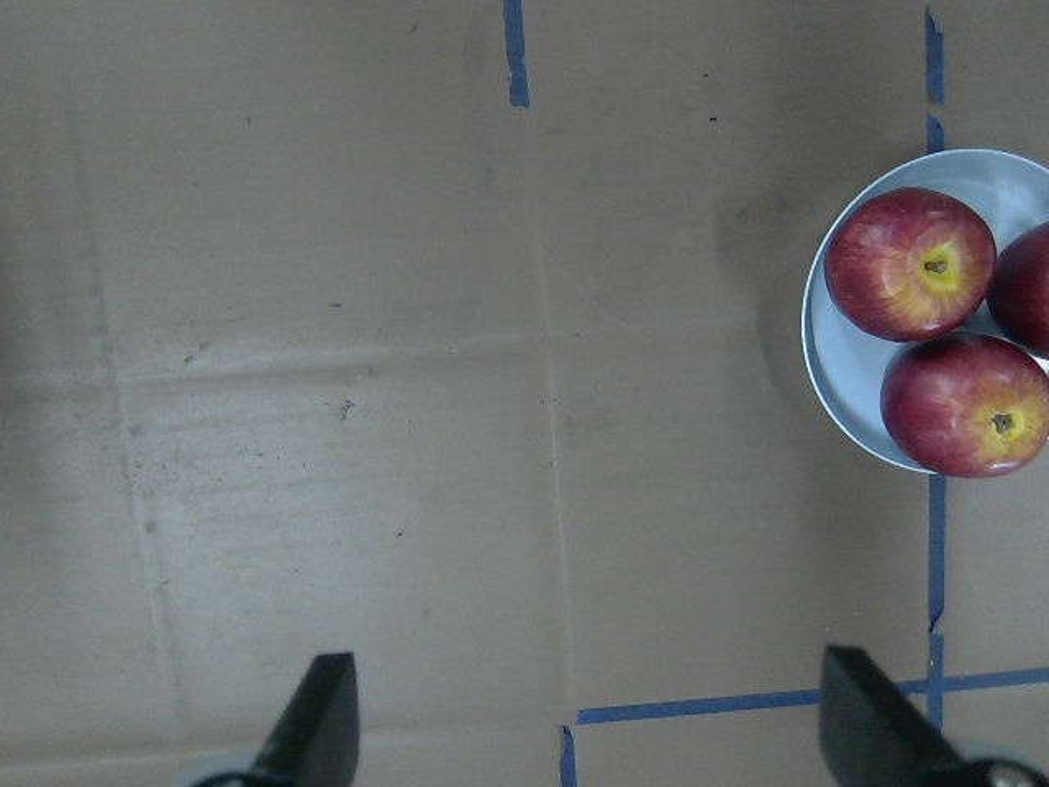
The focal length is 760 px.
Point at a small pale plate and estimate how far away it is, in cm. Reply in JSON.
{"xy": [1003, 187], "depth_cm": 42.6}
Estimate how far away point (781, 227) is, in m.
0.44
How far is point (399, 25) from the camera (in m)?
0.42
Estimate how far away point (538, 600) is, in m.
0.47
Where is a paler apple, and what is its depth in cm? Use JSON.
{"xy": [908, 269], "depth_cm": 37.0}
